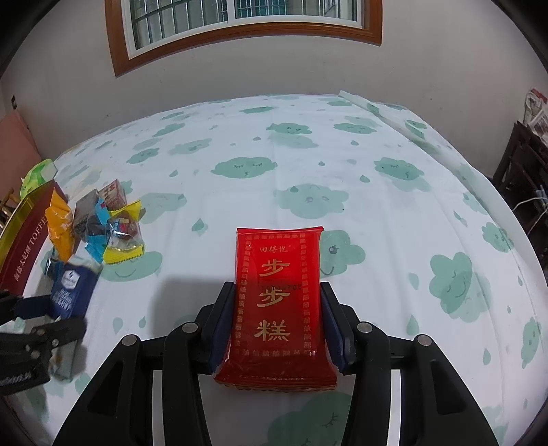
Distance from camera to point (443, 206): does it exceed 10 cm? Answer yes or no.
Yes.
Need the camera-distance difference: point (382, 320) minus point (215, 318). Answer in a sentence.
Point (382, 320) sits 2.7 cm further back.
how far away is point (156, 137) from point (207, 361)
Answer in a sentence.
My estimate is 39.8 cm.
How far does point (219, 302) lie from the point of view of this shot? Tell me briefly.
Maybe 9.5 cm.
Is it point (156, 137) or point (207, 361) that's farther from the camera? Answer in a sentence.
Point (156, 137) is deeper.
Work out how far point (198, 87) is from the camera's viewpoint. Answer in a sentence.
I'd estimate 90.4 cm.
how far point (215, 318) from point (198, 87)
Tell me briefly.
roughly 123.1 cm
